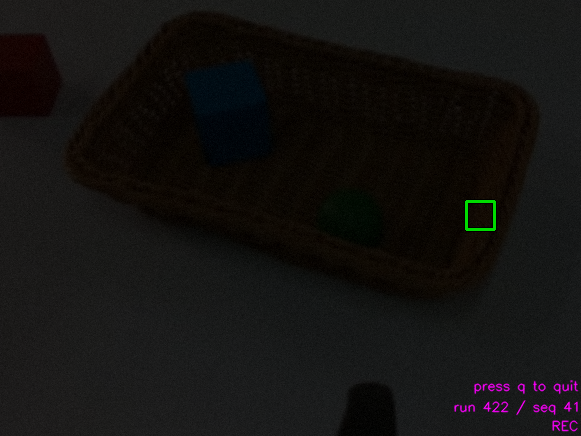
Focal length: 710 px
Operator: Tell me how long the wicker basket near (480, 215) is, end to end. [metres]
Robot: 0.299 metres.
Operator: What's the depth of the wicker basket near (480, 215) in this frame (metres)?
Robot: 0.458 metres.
